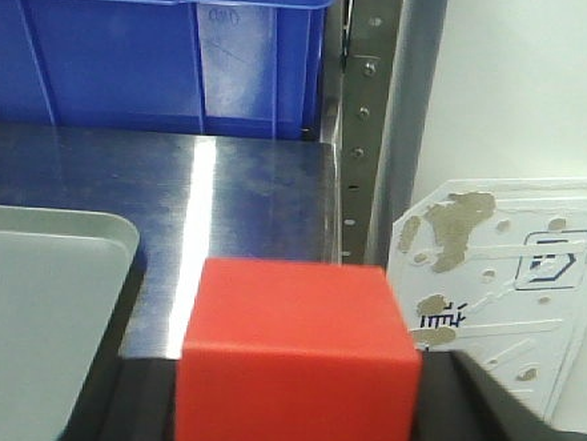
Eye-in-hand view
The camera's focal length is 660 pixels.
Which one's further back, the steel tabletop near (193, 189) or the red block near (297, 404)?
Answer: the steel tabletop
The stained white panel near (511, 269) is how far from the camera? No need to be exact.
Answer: 91 centimeters
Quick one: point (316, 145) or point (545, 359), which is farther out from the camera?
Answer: point (545, 359)
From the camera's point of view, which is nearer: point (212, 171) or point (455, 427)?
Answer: point (455, 427)
